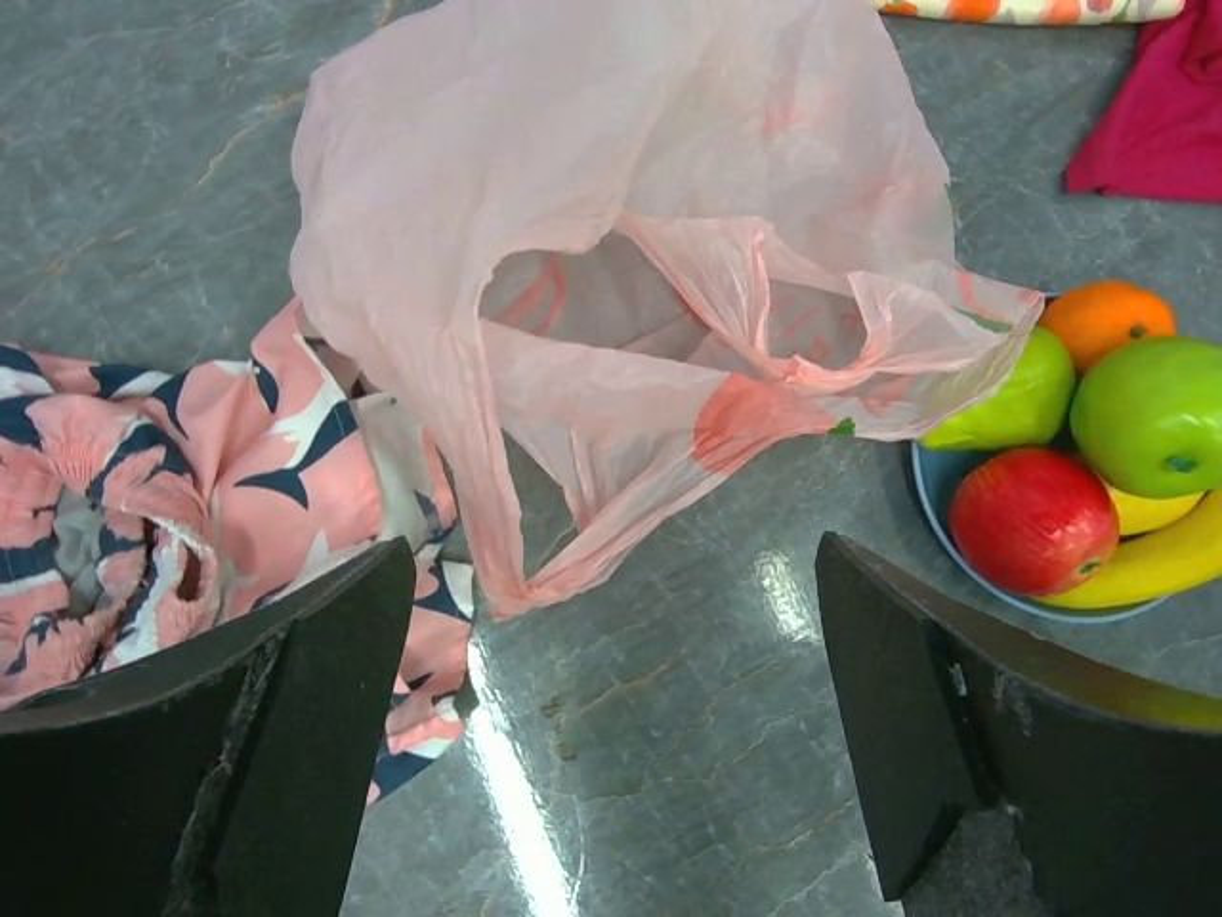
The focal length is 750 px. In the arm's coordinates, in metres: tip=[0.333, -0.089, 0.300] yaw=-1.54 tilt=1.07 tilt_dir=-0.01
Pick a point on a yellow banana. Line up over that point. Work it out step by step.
Yellow banana: at (1165, 562)
Where the gripper would land: (593, 581)
Offset right in the picture ≈ 0.322 m
Offset up in the picture ≈ 0.011 m
Picture right, in the arm's axes = (cos(yaw), sin(yaw)) = (cos(-1.54), sin(-1.54)) = (0.031, -1.000)
Picture up, in the arm's axes = (-sin(yaw), cos(yaw)) = (1.000, 0.031)
Move = offset right × picture right + offset up × picture up = 0.322 × (0.031, -1.000) + 0.011 × (1.000, 0.031) = (0.021, -0.322) m
Goal = tip + move = (0.333, -0.089) + (0.021, -0.322) = (0.354, -0.411) m
Distance to move = √(0.021² + (-0.322)²) = 0.323 m
Already lined up (within 0.02 m)? 0.323 ≥ 0.02, so no
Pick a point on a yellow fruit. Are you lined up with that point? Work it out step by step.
Yellow fruit: at (1142, 514)
Where the gripper would land: (593, 581)
Offset right in the picture ≈ 0.311 m
Offset up in the picture ≈ 0.037 m
Picture right, in the arm's axes = (cos(yaw), sin(yaw)) = (cos(-1.54), sin(-1.54)) = (0.031, -1.000)
Picture up, in the arm's axes = (-sin(yaw), cos(yaw)) = (1.000, 0.031)
Move = offset right × picture right + offset up × picture up = 0.311 × (0.031, -1.000) + 0.037 × (1.000, 0.031) = (0.047, -0.310) m
Goal = tip + move = (0.333, -0.089) + (0.047, -0.310) = (0.380, -0.399) m
Distance to move = √(0.047² + (-0.310)²) = 0.314 m
Lined up (within 0.02 m)? 0.314 ≥ 0.02, so no
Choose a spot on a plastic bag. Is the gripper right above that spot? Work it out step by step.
Plastic bag: at (638, 237)
Where the gripper would land: (593, 581)
Offset right in the picture ≈ 0.026 m
Offset up in the picture ≈ 0.182 m
Picture right, in the arm's axes = (cos(yaw), sin(yaw)) = (cos(-1.54), sin(-1.54)) = (0.031, -1.000)
Picture up, in the arm's axes = (-sin(yaw), cos(yaw)) = (1.000, 0.031)
Move = offset right × picture right + offset up × picture up = 0.026 × (0.031, -1.000) + 0.182 × (1.000, 0.031) = (0.183, -0.020) m
Goal = tip + move = (0.333, -0.089) + (0.183, -0.020) = (0.516, -0.109) m
Distance to move = √(0.183² + (-0.020)²) = 0.184 m
Lined up (within 0.02 m)? 0.184 ≥ 0.02, so no
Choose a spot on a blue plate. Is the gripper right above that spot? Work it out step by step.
Blue plate: at (940, 469)
Where the gripper would land: (593, 581)
Offset right in the picture ≈ 0.208 m
Offset up in the picture ≈ 0.069 m
Picture right, in the arm's axes = (cos(yaw), sin(yaw)) = (cos(-1.54), sin(-1.54)) = (0.031, -1.000)
Picture up, in the arm's axes = (-sin(yaw), cos(yaw)) = (1.000, 0.031)
Move = offset right × picture right + offset up × picture up = 0.208 × (0.031, -1.000) + 0.069 × (1.000, 0.031) = (0.075, -0.206) m
Goal = tip + move = (0.333, -0.089) + (0.075, -0.206) = (0.408, -0.295) m
Distance to move = √(0.075² + (-0.206)²) = 0.219 m
Lined up (within 0.02 m)? 0.219 ≥ 0.02, so no
